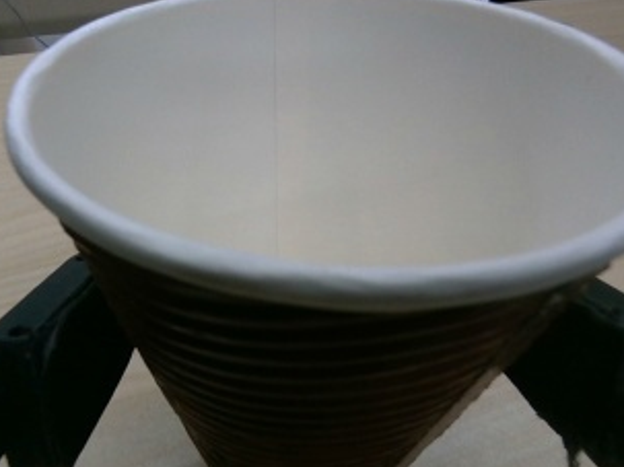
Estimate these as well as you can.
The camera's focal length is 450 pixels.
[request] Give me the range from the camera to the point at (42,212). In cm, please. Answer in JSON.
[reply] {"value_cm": 20.1}
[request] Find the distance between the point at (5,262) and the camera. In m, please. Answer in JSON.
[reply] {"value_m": 0.177}
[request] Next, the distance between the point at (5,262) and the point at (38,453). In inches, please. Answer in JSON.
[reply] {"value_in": 5.7}
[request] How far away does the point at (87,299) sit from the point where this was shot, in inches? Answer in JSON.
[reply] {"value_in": 2.8}
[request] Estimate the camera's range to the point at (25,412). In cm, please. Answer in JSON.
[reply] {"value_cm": 6.2}
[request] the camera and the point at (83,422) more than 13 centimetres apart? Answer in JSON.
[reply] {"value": false}
